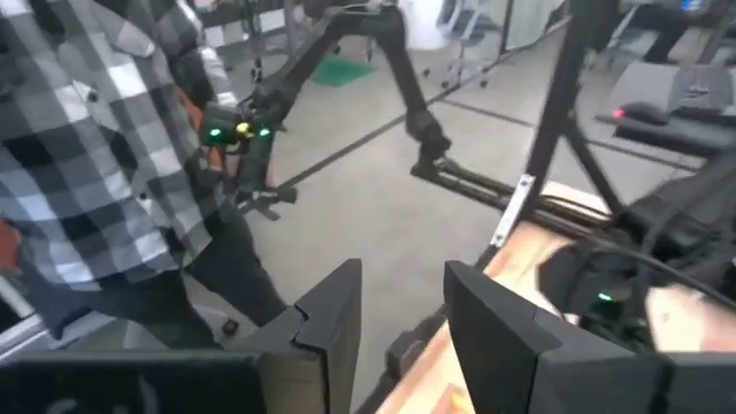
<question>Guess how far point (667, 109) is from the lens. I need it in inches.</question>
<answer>41.0</answer>
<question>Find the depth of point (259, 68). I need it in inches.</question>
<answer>146.2</answer>
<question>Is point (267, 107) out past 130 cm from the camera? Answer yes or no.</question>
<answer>no</answer>
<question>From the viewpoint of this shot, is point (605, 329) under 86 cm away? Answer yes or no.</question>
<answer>yes</answer>
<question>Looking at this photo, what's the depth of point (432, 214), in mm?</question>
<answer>2246</answer>
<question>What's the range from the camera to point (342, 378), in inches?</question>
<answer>2.9</answer>
